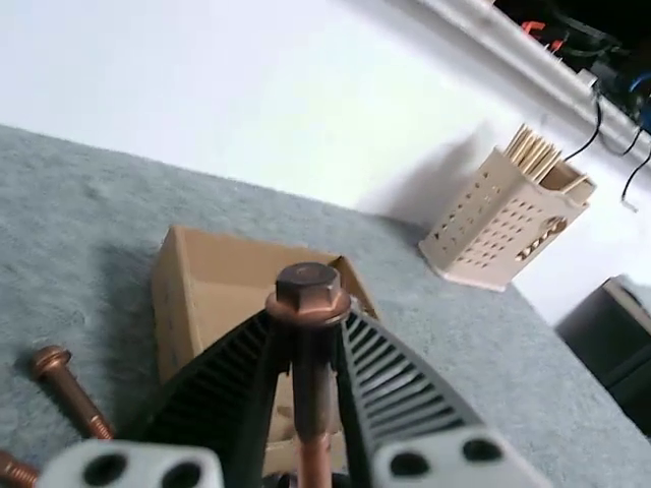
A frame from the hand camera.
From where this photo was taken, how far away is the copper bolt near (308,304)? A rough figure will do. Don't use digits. Four inches.
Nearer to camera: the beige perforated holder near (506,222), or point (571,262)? The beige perforated holder near (506,222).
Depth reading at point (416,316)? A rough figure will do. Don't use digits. Twenty inches.
